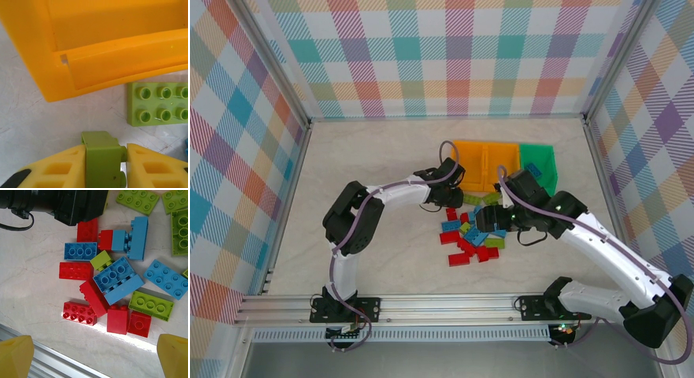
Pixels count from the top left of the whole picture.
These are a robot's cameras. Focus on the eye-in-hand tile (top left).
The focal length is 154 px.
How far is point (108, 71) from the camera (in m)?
0.074
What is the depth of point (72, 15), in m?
0.103
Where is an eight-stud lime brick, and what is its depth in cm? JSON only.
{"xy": [167, 103], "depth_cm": 11.5}
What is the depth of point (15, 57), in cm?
9.9
